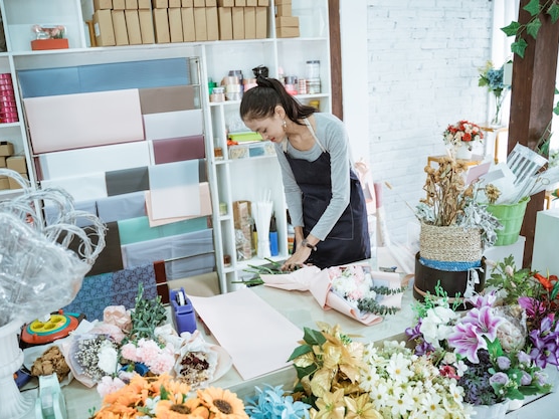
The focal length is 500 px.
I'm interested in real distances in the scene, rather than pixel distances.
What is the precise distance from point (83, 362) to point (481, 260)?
1.23 m

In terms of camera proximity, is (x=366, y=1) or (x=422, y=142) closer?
(x=366, y=1)

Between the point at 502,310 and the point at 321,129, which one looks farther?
the point at 321,129

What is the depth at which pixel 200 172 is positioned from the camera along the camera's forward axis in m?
3.66

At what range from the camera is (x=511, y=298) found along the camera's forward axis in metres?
1.56

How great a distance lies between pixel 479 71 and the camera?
16.1 ft

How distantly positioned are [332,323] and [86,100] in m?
2.44

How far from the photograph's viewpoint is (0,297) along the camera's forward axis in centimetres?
112

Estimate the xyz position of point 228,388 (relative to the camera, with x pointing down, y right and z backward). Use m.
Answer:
(0.46, -0.13, -1.29)

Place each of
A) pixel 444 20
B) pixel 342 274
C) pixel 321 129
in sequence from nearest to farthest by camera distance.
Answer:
pixel 342 274 → pixel 321 129 → pixel 444 20

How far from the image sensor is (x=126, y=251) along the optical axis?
354 cm

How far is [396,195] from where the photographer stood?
4763mm

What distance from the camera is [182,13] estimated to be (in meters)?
3.22

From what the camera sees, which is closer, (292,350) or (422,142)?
(292,350)

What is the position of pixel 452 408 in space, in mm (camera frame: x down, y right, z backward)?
(470, 409, -1188)

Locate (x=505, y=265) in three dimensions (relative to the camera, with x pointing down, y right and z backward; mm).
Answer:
(183, 733, -1640)

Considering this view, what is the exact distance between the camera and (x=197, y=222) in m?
3.75

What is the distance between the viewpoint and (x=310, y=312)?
1.66m

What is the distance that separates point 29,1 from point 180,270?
6.76 ft

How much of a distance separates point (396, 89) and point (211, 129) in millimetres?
1902

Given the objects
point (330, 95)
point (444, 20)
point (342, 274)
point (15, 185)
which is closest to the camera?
point (342, 274)

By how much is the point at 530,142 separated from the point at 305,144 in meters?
1.14

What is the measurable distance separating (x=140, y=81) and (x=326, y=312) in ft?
7.86
